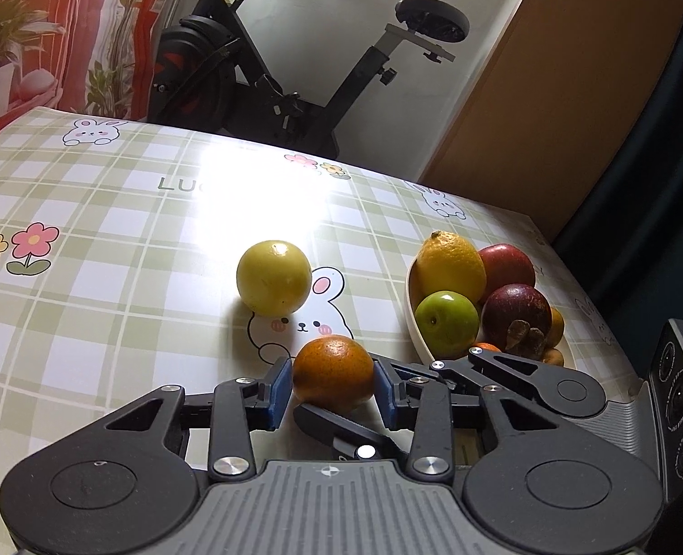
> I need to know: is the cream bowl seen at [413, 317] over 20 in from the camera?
No.
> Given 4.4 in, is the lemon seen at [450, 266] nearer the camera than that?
No.
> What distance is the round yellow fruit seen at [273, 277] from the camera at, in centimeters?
18.3 cm.
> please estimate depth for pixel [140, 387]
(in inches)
5.7 in.
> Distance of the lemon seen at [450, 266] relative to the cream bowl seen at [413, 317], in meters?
0.052 m.
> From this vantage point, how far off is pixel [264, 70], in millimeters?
852 mm.
